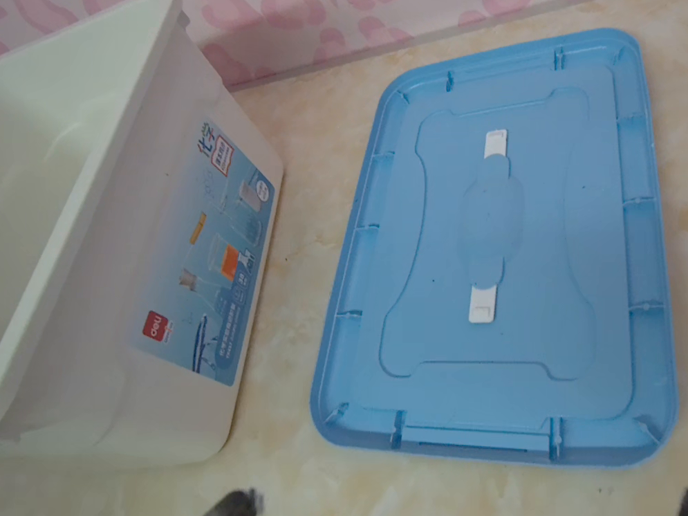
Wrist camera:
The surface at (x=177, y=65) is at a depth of 15.4 in.
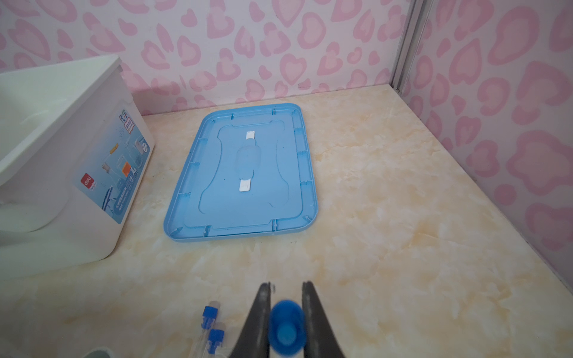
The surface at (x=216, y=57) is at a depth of 20.5 in.
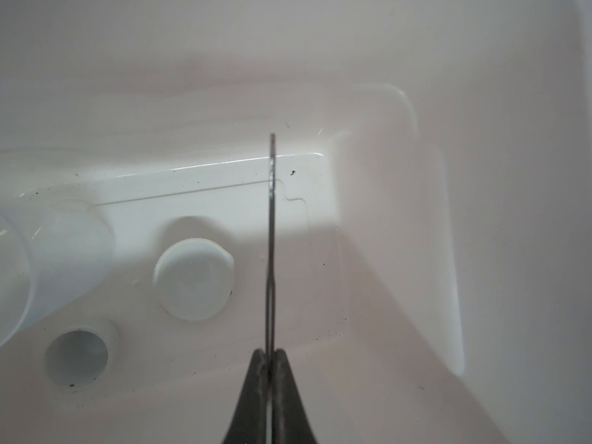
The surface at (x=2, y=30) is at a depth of 2.5 in.
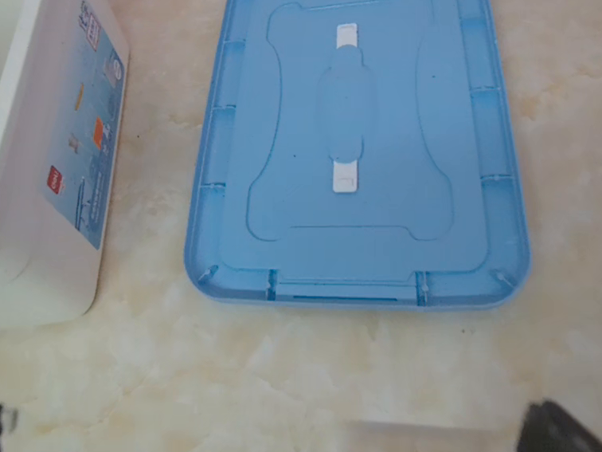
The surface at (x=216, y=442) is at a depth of 14.8 in.
